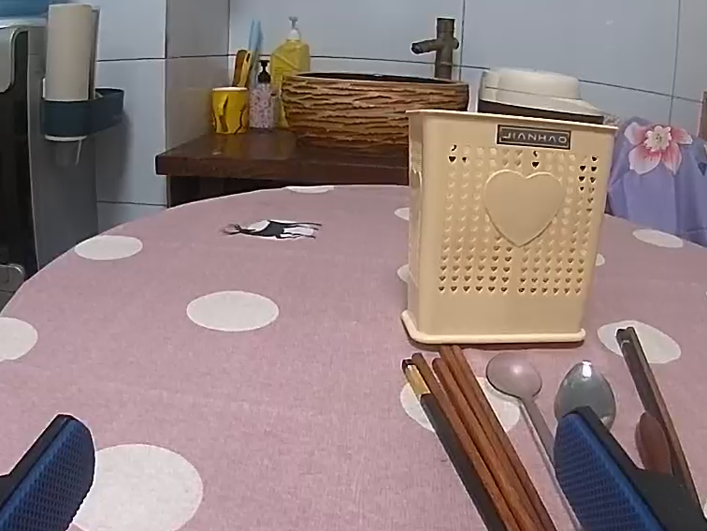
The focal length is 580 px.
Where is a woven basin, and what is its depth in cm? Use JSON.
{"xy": [329, 107], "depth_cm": 102.3}
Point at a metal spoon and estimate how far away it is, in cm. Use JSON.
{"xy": [511, 374], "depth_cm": 33.6}
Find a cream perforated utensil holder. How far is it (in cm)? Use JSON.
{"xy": [506, 196], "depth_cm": 35.9}
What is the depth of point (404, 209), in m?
0.72
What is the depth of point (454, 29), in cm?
125.9
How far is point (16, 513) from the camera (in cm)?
7.4
